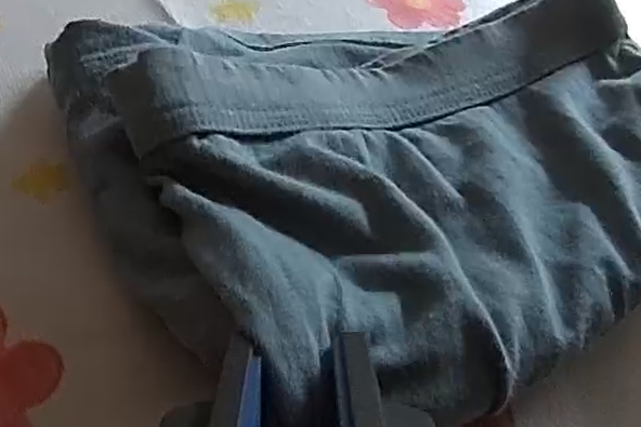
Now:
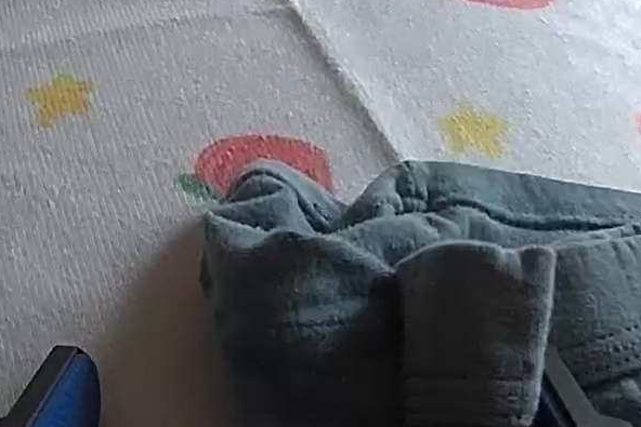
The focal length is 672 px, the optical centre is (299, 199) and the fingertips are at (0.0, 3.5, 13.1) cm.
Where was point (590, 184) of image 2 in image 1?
[314, 29]
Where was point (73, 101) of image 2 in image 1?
out of view
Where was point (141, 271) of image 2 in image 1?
[23, 95]
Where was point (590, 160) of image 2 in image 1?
[316, 17]
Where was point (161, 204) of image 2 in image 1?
[37, 64]
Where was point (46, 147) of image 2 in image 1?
out of view
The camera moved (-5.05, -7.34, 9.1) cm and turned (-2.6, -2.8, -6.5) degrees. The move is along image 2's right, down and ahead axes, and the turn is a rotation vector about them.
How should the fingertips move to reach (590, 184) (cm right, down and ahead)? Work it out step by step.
Match in image 1: (314, 29)
Lens distortion: too large to triangulate
Depth by eye ≈ 16.7 cm
Right of the camera ≈ 7.7 cm
Down from the camera ≈ -0.4 cm
Offset = (right, down, depth) - fingertips = (7.7, -0.4, 16.7) - (0.0, 3.5, 13.1) = (7.7, -3.9, 3.6) cm
Would closing now pinch that exact spot? no
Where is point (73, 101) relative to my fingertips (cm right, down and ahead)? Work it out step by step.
Match in image 1: out of view, so can't triangulate
Depth by eye ≈ 16.5 cm
Right of the camera ≈ -5.8 cm
Down from the camera ≈ -2.5 cm
Offset = (right, down, depth) - fingertips = (-5.8, -2.5, 16.5) - (0.0, 3.5, 13.1) = (-5.8, -6.0, 3.4) cm
Would closing now pinch that exact spot? no
